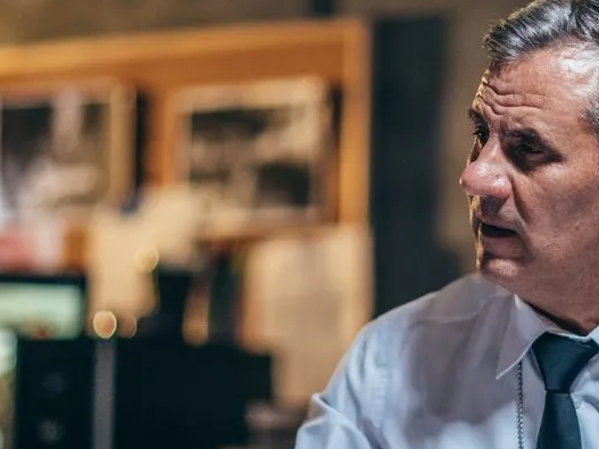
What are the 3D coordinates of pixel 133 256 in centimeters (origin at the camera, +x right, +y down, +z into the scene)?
(-38, 7, 366)

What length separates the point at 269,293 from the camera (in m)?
3.46

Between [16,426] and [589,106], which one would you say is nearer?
[589,106]

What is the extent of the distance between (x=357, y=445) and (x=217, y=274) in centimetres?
161

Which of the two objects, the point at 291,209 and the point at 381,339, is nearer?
the point at 381,339

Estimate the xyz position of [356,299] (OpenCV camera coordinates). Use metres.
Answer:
(0.12, 0.16, 3.35)

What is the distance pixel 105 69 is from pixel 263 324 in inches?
30.5

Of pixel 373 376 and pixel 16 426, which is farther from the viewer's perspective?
pixel 16 426

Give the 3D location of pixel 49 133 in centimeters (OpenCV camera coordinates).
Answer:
(-60, -22, 383)

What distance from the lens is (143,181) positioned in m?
3.72

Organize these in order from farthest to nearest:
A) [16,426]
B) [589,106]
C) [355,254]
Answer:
1. [355,254]
2. [16,426]
3. [589,106]

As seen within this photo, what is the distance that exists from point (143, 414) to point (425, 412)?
0.95 meters

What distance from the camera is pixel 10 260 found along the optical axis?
3.85 meters

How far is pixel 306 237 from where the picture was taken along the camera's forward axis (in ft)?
11.3

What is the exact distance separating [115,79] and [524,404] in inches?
81.8

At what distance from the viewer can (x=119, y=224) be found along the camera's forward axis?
369cm

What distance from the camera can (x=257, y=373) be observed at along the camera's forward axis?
302cm

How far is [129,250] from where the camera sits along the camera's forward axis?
3666mm

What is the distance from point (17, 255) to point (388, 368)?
6.62ft

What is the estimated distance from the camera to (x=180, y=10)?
3.72 meters

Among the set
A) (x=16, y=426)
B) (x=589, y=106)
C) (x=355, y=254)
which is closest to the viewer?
(x=589, y=106)

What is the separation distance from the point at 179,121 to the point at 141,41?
21 centimetres

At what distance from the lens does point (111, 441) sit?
2739 millimetres
